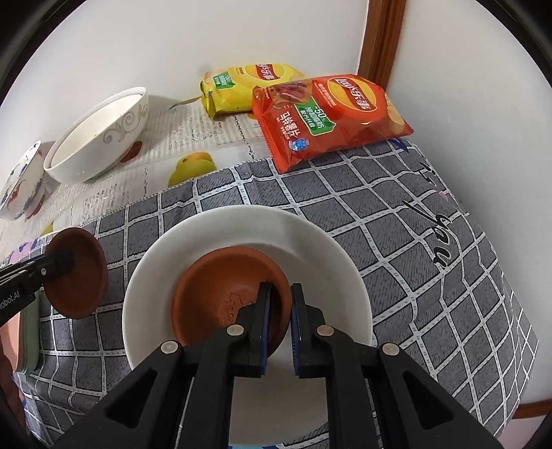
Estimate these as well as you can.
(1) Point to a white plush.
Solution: Not found.
